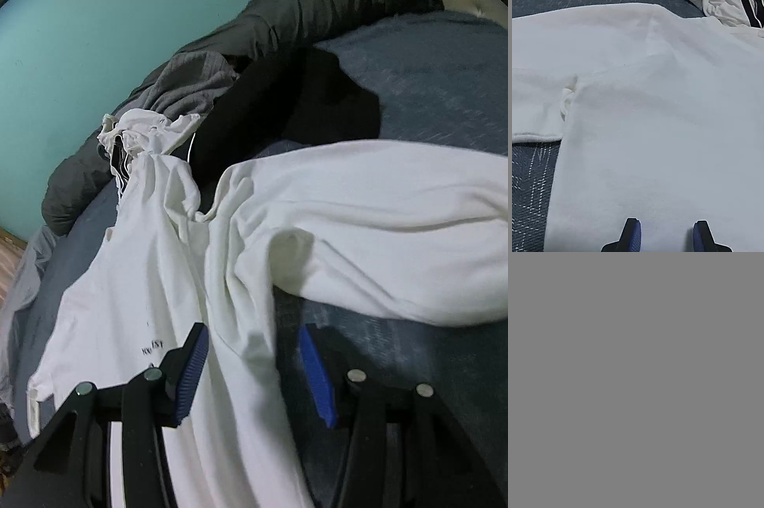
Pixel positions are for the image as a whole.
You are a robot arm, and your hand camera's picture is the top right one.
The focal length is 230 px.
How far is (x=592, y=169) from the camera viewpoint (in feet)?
0.411

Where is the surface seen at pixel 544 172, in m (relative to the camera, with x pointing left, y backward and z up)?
(0.053, -0.119, -0.024)

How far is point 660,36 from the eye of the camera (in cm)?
22.2

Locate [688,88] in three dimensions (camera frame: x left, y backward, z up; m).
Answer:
(-0.042, -0.190, 0.033)

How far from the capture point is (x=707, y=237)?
0.302 ft

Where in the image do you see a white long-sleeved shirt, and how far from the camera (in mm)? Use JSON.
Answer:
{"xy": [684, 120], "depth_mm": 166}

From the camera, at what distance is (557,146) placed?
131 mm

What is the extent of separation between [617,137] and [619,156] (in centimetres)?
1.3

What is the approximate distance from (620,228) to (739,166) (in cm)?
10.1

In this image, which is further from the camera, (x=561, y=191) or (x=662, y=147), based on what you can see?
(x=662, y=147)

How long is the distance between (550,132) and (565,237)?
6.2 cm

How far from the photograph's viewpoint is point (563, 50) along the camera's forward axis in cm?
18.2

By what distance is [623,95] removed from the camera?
0.523 ft

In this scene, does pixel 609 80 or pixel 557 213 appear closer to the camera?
pixel 557 213

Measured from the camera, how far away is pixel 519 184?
0.362 ft

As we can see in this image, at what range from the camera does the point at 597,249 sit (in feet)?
0.329

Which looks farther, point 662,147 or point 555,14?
point 555,14

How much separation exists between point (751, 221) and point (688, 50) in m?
0.173
